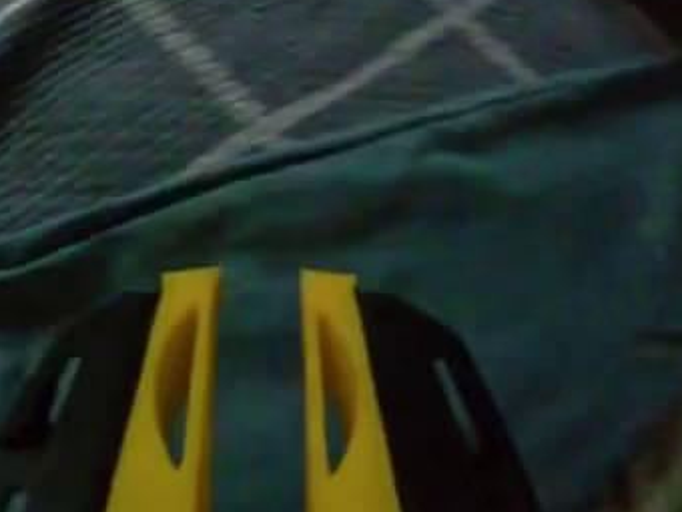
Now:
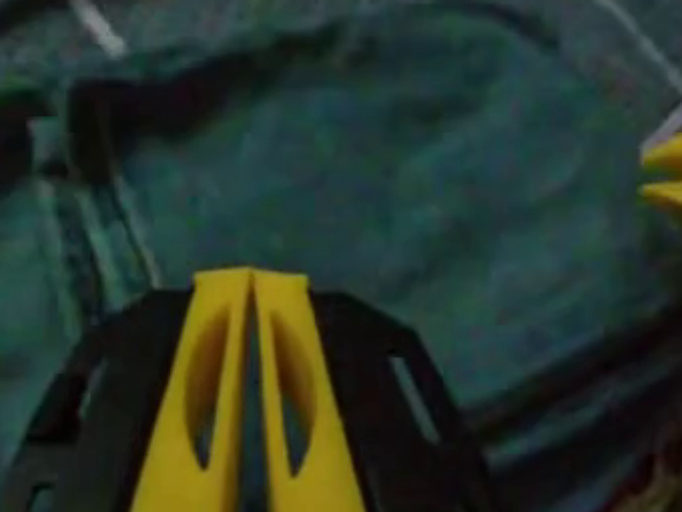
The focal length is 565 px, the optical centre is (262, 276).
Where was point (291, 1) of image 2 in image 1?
[117, 156]
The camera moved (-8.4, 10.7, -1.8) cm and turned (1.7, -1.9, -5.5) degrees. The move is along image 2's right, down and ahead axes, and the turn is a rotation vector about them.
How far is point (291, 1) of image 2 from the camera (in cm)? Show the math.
Same point in image 1: (117, 156)
Lens distortion: too large to triangulate
Depth by eye ≈ 33.0 cm
